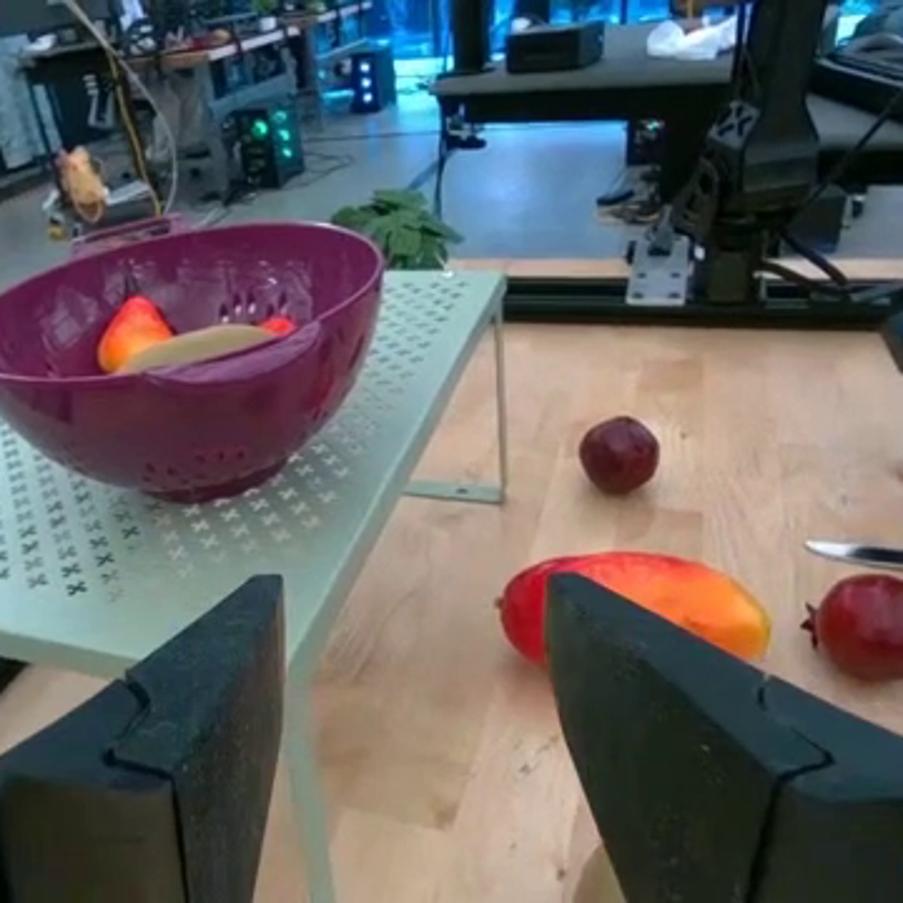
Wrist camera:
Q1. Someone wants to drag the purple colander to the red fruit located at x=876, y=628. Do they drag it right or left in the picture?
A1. right

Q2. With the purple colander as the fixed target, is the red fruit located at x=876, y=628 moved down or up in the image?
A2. up

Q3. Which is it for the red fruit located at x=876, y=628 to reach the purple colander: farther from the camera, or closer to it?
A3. closer

